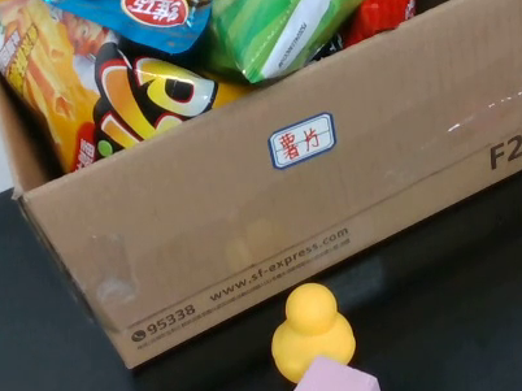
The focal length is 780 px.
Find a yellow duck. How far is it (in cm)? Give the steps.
Pixel: (312, 331)
Endpoints: (272, 344), (342, 317)
Apparent size = sqrt((342 - 272)**2 + (344 - 317)**2) = 75 px
True size ~ 4.3 cm
Distance from the camera = focal length * true size / apparent size = 780 * 4.3 / 75 = 44.7 cm
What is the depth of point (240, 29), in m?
0.376
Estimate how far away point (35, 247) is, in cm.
59.2
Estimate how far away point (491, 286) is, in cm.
47.5
